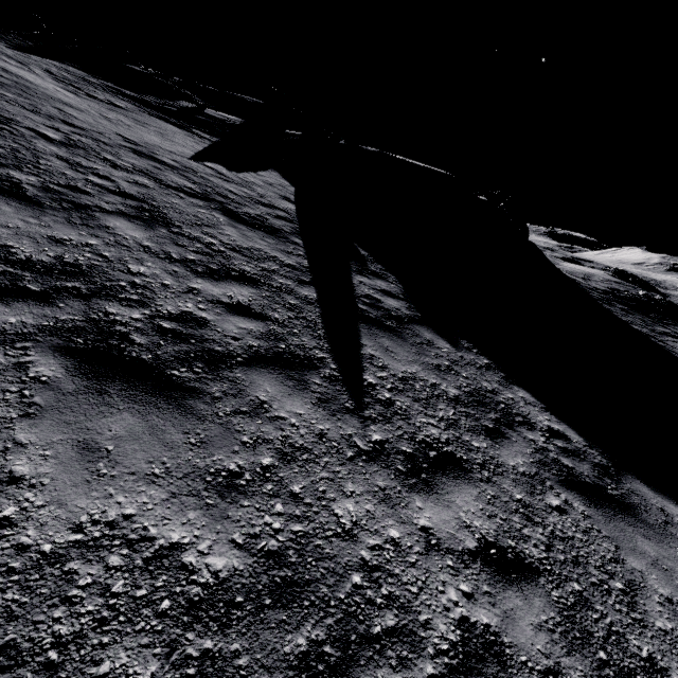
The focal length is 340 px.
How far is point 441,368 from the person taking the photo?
587 cm

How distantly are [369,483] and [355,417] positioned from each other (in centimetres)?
84

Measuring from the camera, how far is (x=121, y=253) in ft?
15.9

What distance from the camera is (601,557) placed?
359 cm

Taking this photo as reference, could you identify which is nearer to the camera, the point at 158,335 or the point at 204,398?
the point at 204,398

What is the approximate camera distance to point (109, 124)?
11336 mm

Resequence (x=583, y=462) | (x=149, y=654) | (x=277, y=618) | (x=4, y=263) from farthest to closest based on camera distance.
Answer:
(x=583, y=462)
(x=4, y=263)
(x=277, y=618)
(x=149, y=654)

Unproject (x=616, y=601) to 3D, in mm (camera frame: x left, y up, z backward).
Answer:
(-2610, -2470, -3193)

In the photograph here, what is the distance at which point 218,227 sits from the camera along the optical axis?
7.25 metres

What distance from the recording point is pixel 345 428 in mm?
3695

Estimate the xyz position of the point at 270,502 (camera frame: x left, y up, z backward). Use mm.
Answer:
(538, -1288, -2668)

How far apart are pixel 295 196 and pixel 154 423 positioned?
12062 mm

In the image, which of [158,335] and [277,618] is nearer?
[277,618]

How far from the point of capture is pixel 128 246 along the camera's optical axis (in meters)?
5.08

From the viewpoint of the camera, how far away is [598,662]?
263 centimetres

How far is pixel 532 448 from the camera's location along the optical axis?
4.86 metres

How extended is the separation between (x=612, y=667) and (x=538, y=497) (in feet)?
5.08

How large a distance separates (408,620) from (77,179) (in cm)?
843

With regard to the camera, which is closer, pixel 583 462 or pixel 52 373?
pixel 52 373

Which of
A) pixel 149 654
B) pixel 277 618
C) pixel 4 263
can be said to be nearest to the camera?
pixel 149 654

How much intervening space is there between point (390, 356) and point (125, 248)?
14.2ft

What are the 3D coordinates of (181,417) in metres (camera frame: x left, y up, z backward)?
(1.39, -0.70, -2.99)

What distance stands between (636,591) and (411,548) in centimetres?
256
